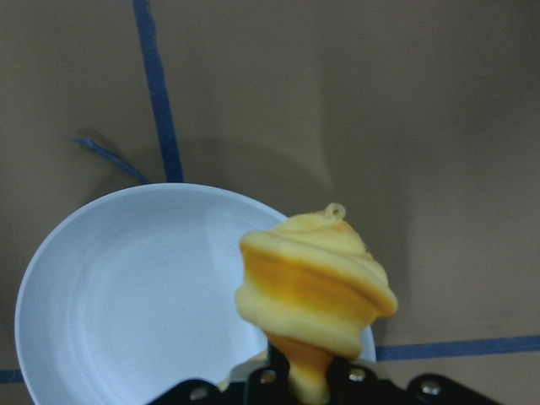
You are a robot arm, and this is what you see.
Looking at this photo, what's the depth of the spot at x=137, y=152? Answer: The spot at x=137, y=152 sits about 220 millimetres away.
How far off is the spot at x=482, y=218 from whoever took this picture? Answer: Roughly 208 millimetres from the viewpoint.
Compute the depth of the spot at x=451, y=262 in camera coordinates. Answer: Estimated at 215 millimetres.
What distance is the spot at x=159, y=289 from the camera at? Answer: The depth is 232 millimetres.
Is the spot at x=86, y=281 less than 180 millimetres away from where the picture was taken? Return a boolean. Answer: false
